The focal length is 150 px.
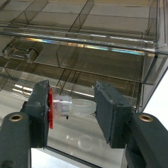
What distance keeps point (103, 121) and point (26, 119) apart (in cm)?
4.2

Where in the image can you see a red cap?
(50,108)

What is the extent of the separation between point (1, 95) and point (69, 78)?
3.98 inches

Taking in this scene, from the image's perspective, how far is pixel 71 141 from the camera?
0.170m

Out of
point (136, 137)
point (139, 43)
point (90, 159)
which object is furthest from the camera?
point (90, 159)

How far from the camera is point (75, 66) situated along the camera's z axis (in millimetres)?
135

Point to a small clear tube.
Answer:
[81, 106]

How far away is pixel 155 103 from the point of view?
20.3 centimetres

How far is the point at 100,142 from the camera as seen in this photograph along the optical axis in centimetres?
17.1

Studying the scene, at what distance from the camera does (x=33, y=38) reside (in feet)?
0.394

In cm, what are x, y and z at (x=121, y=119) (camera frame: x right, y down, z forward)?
(1.7, 1.7, 7.6)

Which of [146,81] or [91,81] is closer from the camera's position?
[146,81]

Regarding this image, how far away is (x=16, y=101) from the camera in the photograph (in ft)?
0.661

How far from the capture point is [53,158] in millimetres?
159

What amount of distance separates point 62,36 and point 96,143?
117 mm

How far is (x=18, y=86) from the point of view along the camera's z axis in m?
0.216

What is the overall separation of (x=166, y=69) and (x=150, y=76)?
0.041 feet

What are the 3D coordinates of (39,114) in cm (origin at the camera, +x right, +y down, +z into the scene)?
(-2.0, 1.4, 6.7)

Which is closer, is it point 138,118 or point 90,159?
point 138,118
